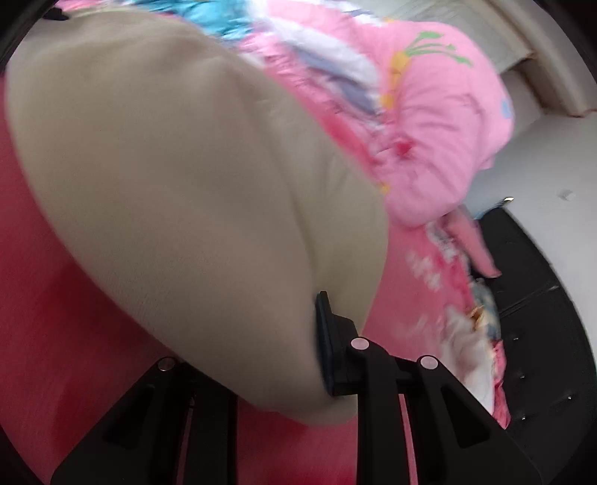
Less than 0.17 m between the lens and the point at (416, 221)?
no

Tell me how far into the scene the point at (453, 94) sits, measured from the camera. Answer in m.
roughly 0.274 m

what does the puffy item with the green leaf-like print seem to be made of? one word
fabric

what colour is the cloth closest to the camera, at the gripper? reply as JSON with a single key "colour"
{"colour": "beige"}

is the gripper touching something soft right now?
Yes, its jaws are up against a piece of soft cloth.

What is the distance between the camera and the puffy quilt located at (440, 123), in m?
roughly 0.319 m

